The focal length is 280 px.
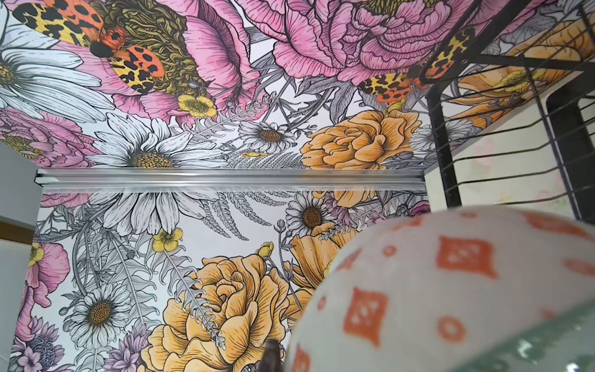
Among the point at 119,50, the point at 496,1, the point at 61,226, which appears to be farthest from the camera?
the point at 61,226

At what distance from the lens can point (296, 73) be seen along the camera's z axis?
0.408 m

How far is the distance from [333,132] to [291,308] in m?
0.387

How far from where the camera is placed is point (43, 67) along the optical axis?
14.39 inches

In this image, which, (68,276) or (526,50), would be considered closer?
(526,50)

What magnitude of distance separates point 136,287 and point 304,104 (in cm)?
51.8

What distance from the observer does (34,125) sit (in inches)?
18.75

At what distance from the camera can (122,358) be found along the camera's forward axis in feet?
1.796

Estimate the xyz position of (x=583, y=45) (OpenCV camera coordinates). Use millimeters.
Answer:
(384, -177, 391)

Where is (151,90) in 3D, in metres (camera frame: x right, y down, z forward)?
(-0.224, -0.136, 0.420)

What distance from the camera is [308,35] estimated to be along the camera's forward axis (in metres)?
0.349

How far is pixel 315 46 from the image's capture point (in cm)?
36.5

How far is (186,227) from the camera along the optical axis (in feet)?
2.141

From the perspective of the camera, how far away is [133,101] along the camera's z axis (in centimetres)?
44.0

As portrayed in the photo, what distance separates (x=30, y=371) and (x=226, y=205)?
1.608ft

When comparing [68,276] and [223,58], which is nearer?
[223,58]

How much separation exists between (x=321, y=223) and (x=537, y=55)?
493mm

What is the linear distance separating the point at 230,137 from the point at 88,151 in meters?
0.302

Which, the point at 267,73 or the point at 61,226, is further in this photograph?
the point at 61,226

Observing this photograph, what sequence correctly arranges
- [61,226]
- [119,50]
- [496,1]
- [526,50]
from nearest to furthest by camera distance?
[496,1]
[119,50]
[526,50]
[61,226]

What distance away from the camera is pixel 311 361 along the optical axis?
0.063m

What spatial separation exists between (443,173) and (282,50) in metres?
0.245

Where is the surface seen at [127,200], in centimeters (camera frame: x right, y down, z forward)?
(-41.1, 3.3, 64.8)
